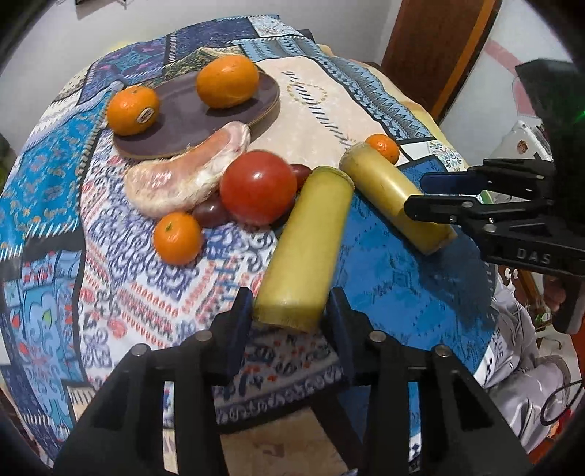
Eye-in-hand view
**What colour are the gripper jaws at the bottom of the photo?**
The gripper jaws at the bottom of the photo are black.

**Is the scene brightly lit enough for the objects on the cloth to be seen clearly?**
Yes, the scene is lit well enough for the objects on the cloth to be seen clearly.

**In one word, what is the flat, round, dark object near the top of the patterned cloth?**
Plate

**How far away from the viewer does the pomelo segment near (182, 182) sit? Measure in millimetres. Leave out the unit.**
138

